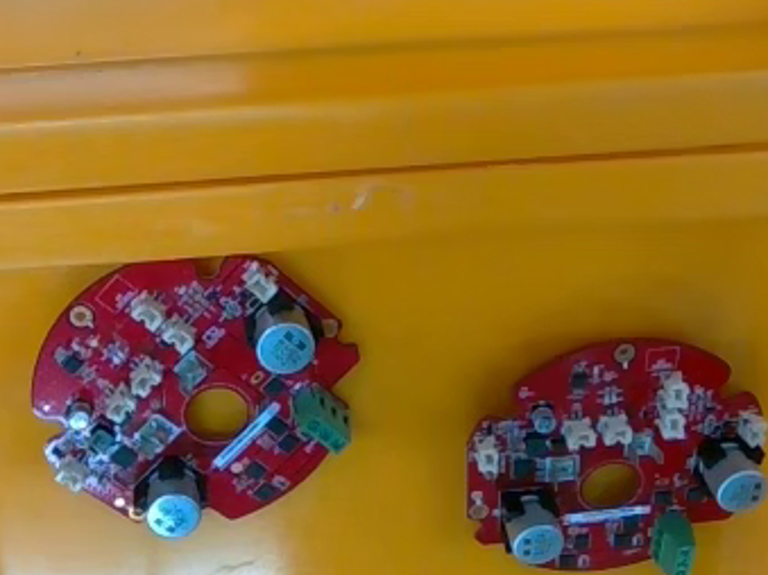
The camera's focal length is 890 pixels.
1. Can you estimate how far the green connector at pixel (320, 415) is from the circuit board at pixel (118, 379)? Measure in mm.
59 millimeters.
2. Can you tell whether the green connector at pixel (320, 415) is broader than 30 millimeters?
No.
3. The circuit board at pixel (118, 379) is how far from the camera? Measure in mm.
257 millimeters.
